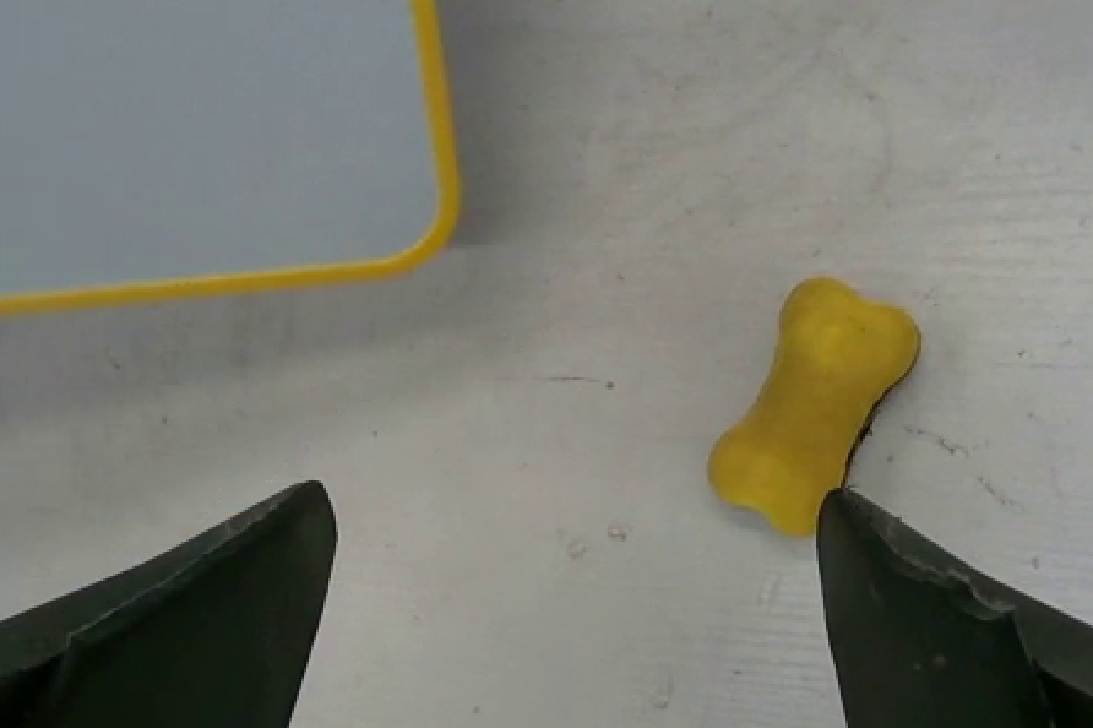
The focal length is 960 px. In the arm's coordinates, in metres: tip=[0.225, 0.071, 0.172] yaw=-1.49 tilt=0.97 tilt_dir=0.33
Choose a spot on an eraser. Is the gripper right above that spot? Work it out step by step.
Eraser: at (812, 403)
Where the gripper would land: (752, 477)
Error right in the image ≈ 0.018 m
Error up in the image ≈ 0.022 m
Image right, in the arm's axes = (cos(yaw), sin(yaw)) = (cos(-1.49), sin(-1.49)) = (0.081, -0.997)
Image up, in the arm's axes = (-sin(yaw), cos(yaw)) = (0.997, 0.081)
Move = error right × image right + error up × image up = 0.018 × (0.081, -0.997) + 0.022 × (0.997, 0.081) = (0.023, -0.016) m
Goal = tip + move = (0.225, 0.071) + (0.023, -0.016) = (0.248, 0.055) m
Length of the move = √(0.023² + (-0.016)²) = 0.028 m
Lined up (within 0.02 m)? 0.028 ≥ 0.02, so no
